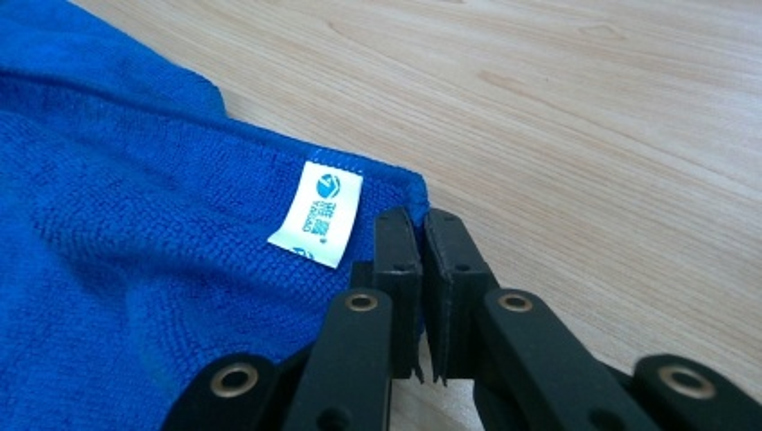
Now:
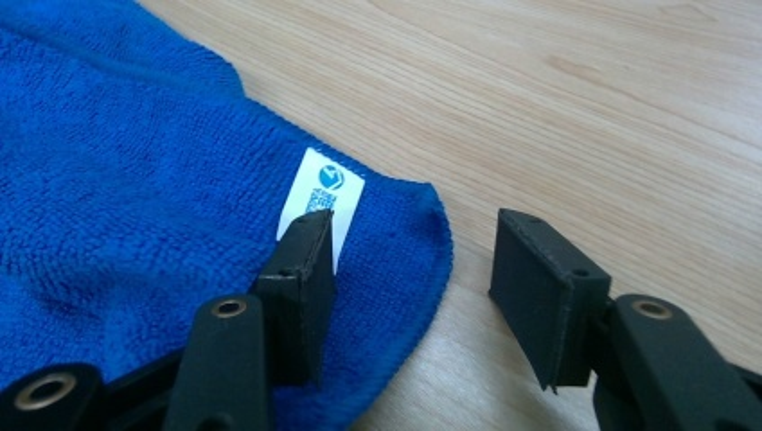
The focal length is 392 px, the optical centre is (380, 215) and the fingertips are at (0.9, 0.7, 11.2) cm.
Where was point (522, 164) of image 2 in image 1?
[448, 162]
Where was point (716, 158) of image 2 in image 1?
[612, 154]
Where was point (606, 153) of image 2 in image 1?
[521, 151]
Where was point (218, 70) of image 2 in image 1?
[207, 91]
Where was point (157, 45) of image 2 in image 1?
[155, 71]
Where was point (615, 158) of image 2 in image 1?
[528, 156]
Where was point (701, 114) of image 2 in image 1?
[604, 117]
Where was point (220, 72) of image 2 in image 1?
[208, 93]
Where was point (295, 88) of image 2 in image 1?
[262, 103]
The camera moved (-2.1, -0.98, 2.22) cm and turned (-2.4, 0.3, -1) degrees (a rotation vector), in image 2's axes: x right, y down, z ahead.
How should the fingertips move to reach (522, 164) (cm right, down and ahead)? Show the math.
Match in image 1: (448, 162)
Lens distortion: small
Corrected for the turn = (448, 162) rotated by (2.4, -0.3, 1) degrees = (447, 146)
Shift in x = 447 - 522 = -75 px
Pixels from centre = 447 - 380 = 67 px
Depth = (focal length · move right - pixels from centre · move ahead) / shift = (392 · (-2.1) - 67 · 2.22) / (-75) = (-823.2 - 148.74) / (-75) = -971.94 / (-75) = 13.0 cm
Right of the camera = (x - centre x) · depth / focal length = (522 - 380) · 13.0 / 392 = 4.7 cm
Down from the camera = (y - centre y) · depth / focal length = (164 - 215) · 13.0 / 392 = -1.7 cm
From the fingertips = (right, down, depth) - fingertips = (4.7, -1.7, 13.0) - (0.9, 0.7, 11.2) = (3.8, -2.4, 1.8) cm
Is that point where the fingertips would close? no
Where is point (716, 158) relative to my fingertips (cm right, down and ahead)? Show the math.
Match in image 1: (612, 154)
Lens distortion: small
Corrected for the turn = (612, 154) rotated by (2.4, -0.3, 1) degrees = (612, 141)
Shift in x = 612 - 716 = -104 px
Pixels from centre = 612 - 380 = 232 px
Depth = (focal length · move right - pixels from centre · move ahead) / shift = (392 · (-2.1) - 232 · 2.22) / (-104) = (-823.2 - 515.04) / (-104) = -1338.24 / (-104) = 12.9 cm
Right of the camera = (x - centre x) · depth / focal length = (716 - 380) · 12.9 / 392 = 11.1 cm
Down from the camera = (y - centre y) · depth / focal length = (158 - 215) · 12.9 / 392 = -1.9 cm
From the fingertips = (right, down, depth) - fingertips = (11.1, -1.9, 12.9) - (0.9, 0.7, 11.2) = (10.2, -2.6, 1.7) cm
Is that point where the fingertips would close? no
